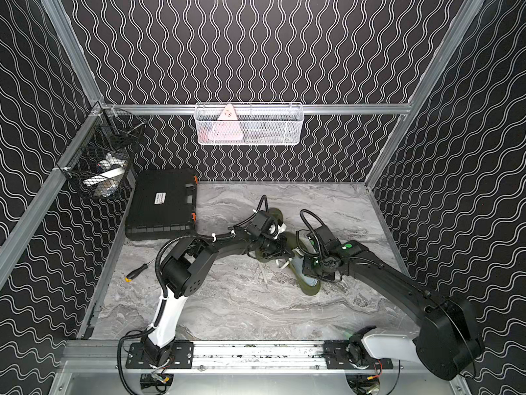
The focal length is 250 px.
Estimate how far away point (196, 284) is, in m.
0.553
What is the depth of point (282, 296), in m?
0.880
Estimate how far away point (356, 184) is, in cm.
123.0
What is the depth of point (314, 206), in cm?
114.7
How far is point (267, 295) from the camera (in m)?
0.882
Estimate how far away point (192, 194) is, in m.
1.125
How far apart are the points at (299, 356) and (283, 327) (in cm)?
9.3
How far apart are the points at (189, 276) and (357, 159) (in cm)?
99.3
